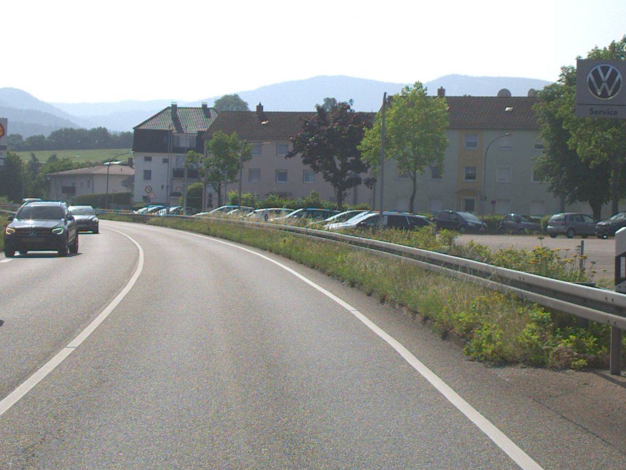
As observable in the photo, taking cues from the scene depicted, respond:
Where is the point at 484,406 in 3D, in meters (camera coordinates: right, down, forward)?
(1.35, 1.34, 13.28)

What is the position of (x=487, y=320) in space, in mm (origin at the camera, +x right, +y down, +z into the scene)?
(1863, 905, 18110)

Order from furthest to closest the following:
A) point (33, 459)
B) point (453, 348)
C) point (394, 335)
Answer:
point (394, 335)
point (453, 348)
point (33, 459)

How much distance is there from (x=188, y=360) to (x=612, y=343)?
4.24 metres

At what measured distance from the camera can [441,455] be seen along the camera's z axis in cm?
1062

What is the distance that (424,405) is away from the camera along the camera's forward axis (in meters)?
13.3

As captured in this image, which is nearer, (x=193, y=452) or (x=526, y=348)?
(x=193, y=452)

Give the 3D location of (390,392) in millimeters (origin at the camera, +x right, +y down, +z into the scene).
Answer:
(655, 1325, 14306)

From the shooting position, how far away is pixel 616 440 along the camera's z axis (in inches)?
446

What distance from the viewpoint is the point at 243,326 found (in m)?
21.7

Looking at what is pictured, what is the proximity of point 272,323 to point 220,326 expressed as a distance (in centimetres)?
101

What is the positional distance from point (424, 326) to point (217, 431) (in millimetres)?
10424

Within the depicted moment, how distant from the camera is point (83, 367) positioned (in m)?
16.2

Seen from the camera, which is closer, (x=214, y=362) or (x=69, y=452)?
(x=69, y=452)

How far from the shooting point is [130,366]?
16.3 m

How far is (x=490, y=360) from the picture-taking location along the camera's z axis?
16794 millimetres

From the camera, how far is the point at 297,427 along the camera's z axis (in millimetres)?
11804

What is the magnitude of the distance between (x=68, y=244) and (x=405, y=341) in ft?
109

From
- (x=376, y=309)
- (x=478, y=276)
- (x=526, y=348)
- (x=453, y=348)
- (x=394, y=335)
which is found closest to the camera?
(x=526, y=348)

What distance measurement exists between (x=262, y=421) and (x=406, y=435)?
1.18 m

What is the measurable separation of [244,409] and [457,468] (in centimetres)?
316

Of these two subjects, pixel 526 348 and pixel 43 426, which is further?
pixel 526 348

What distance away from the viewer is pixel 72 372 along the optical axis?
51.2 ft
